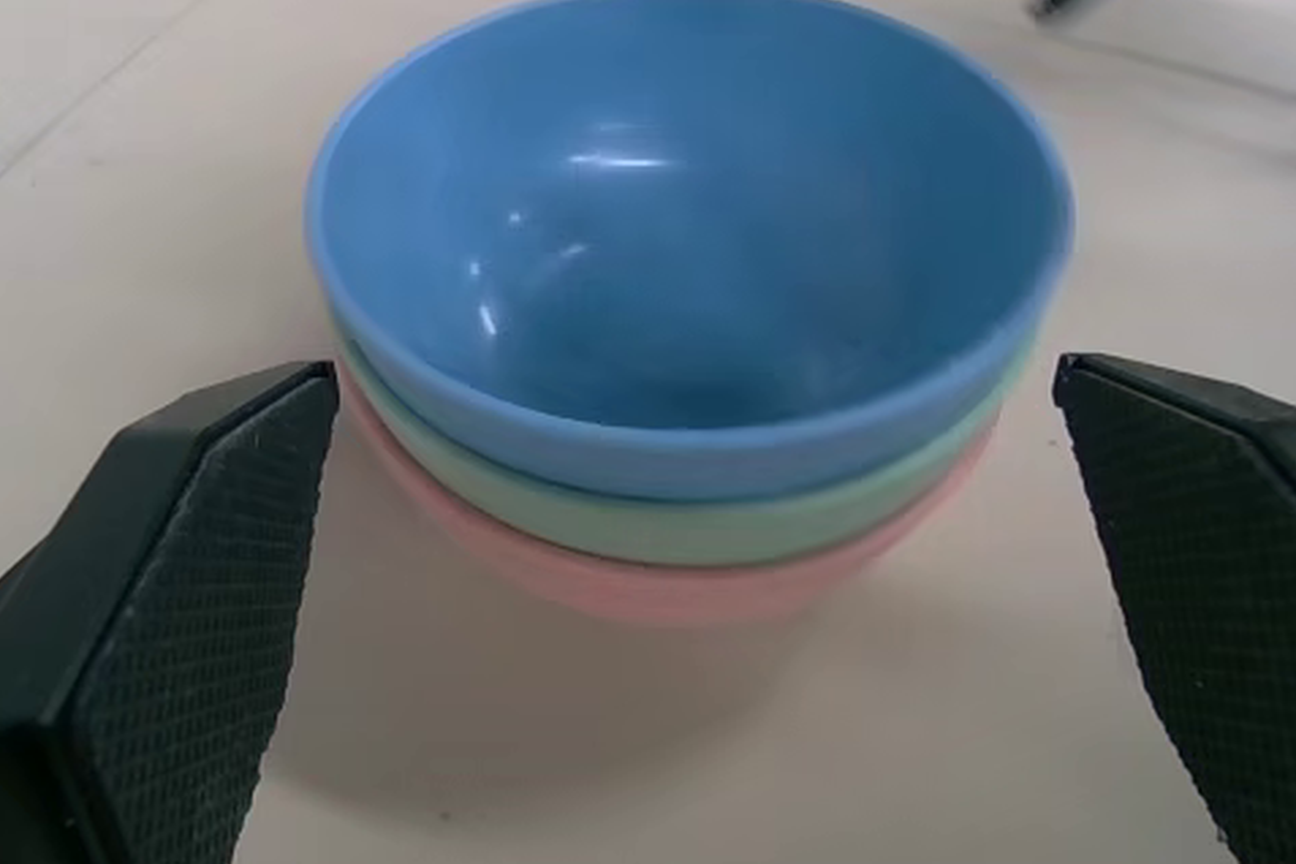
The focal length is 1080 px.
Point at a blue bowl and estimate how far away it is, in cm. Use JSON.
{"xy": [691, 229], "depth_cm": 24.4}
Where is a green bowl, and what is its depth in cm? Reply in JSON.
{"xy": [819, 509], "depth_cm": 15.8}
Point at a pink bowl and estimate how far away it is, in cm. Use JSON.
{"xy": [658, 582], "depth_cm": 16.6}
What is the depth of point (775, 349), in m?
0.232
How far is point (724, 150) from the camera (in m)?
0.242
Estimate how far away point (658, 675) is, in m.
0.193
